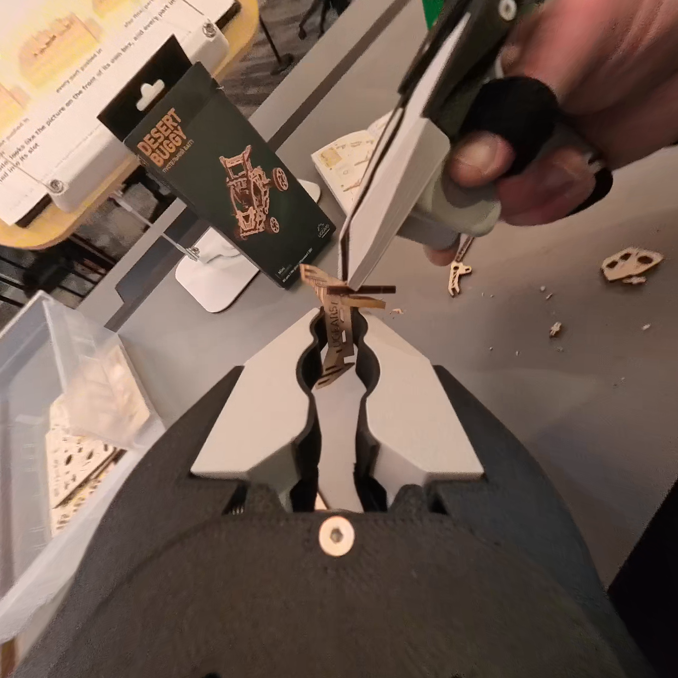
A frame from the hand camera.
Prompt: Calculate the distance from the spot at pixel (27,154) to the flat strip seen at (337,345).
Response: Roughly 13.0 inches

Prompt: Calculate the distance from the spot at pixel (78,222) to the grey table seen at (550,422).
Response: Roughly 16.5 inches

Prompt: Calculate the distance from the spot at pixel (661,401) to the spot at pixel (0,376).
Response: Roughly 26.6 inches

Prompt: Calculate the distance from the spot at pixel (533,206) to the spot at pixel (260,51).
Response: Roughly 165.7 inches

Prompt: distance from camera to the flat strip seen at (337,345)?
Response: Roughly 5.2 inches

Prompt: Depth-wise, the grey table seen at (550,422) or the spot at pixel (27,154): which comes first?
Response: The grey table seen at (550,422)

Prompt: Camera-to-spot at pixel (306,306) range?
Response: Roughly 12.2 inches

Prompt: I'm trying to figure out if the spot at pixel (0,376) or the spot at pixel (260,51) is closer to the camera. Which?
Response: The spot at pixel (0,376)

